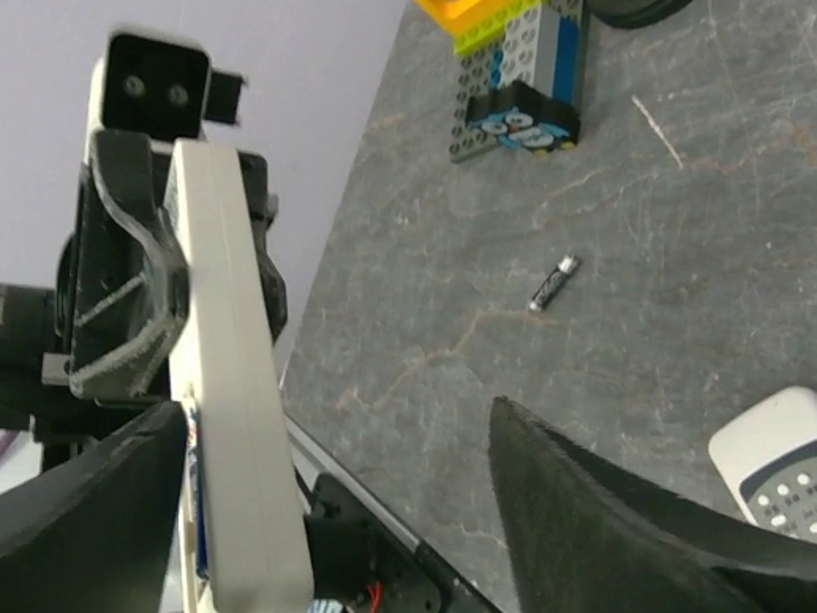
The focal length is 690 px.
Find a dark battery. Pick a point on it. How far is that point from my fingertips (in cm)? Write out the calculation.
Where the fingertips would meet: pixel (336, 415), depth: about 14.9 cm
Dark battery: pixel (553, 283), depth: about 44.5 cm
Ahead = object depth - fingertip depth = 44.5 - 14.9 = 29.6 cm
Right of the fingertips: about 13.9 cm
Down from the fingertips: about -5.2 cm
Straight-line distance = sqrt(ahead^2 + right^2 + down^2) = sqrt(29.6^2 + 13.9^2 + (-5.2)^2) = 33.1 cm
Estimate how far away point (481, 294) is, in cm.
51.2
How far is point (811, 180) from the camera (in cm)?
32.9
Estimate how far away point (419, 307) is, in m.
0.574
